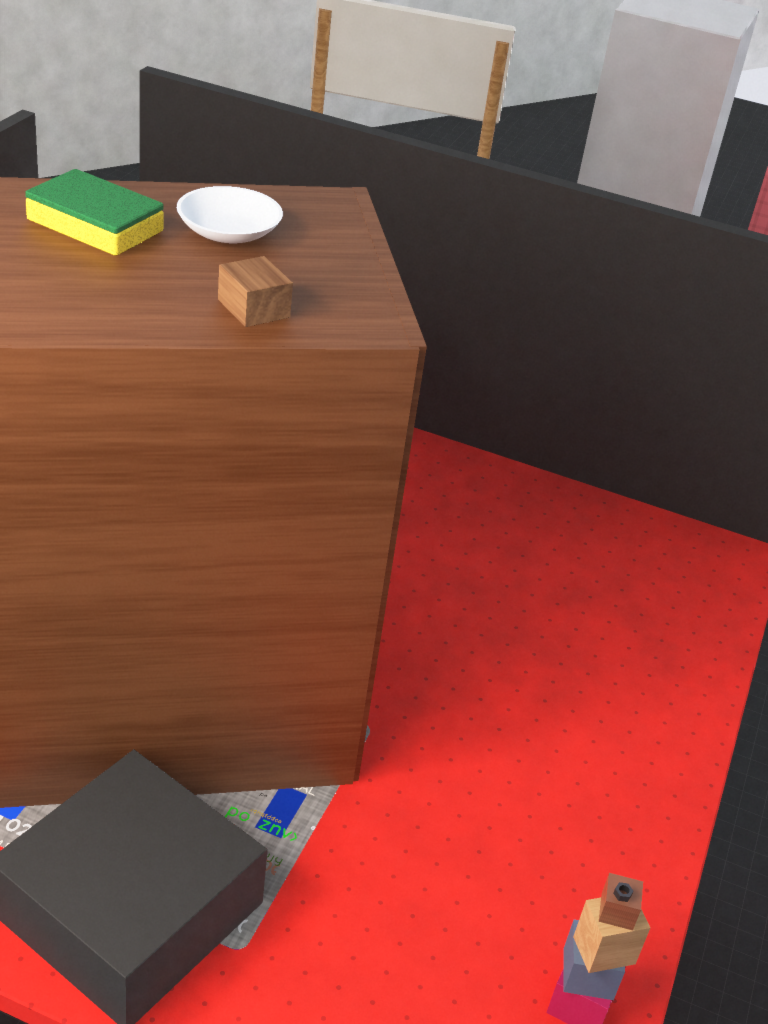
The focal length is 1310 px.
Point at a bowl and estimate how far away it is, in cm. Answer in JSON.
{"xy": [229, 213], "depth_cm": 112.4}
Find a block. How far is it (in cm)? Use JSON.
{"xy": [617, 908], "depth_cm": 103.2}
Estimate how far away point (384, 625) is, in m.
1.49
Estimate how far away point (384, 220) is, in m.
1.65
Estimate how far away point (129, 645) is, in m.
1.13
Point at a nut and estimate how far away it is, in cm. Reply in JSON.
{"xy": [621, 895], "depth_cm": 102.7}
